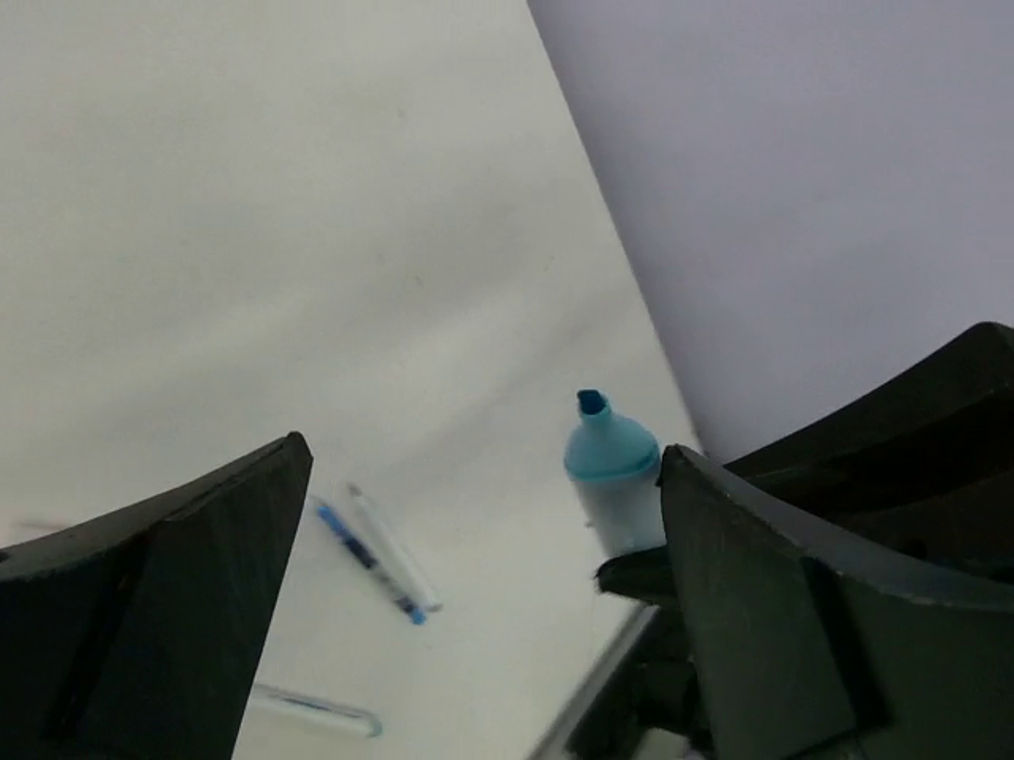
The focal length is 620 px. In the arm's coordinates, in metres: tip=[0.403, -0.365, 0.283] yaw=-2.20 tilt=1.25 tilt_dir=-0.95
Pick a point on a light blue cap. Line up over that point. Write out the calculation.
Light blue cap: at (610, 447)
Going straight down, the gripper lands at: (164, 493)
Error right in the image ≈ 0.018 m
Error up in the image ≈ 0.002 m
Image right, in the arm's axes = (cos(yaw), sin(yaw)) = (cos(-2.20), sin(-2.20)) = (-0.589, -0.808)
Image up, in the arm's axes = (-sin(yaw), cos(yaw)) = (0.808, -0.589)
Move = error right × image right + error up × image up = 0.018 × (-0.589, -0.808) + 0.002 × (0.808, -0.589) = (-0.009, -0.016) m
Goal = tip + move = (0.403, -0.365) + (-0.009, -0.016) = (0.394, -0.381) m
Distance to move = √((-0.009)² + (-0.016)²) = 0.018 m
Lined up already (within 0.02 m)? 0.018 < 0.02, so yes
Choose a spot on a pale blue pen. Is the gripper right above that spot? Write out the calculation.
Pale blue pen: at (325, 513)
Going straight down, the gripper lands at: (164, 493)
Error right in the image ≈ 0.096 m
Error up in the image ≈ -0.007 m
Image right, in the arm's axes = (cos(yaw), sin(yaw)) = (cos(-2.20), sin(-2.20)) = (-0.589, -0.808)
Image up, in the arm's axes = (-sin(yaw), cos(yaw)) = (0.808, -0.589)
Move = error right × image right + error up × image up = 0.096 × (-0.589, -0.808) + (-0.007) × (0.808, -0.589) = (-0.062, -0.073) m
Goal = tip + move = (0.403, -0.365) + (-0.062, -0.073) = (0.341, -0.438) m
Distance to move = √((-0.062)² + (-0.073)²) = 0.096 m
Lined up (within 0.02 m)? 0.096 ≥ 0.02, so no
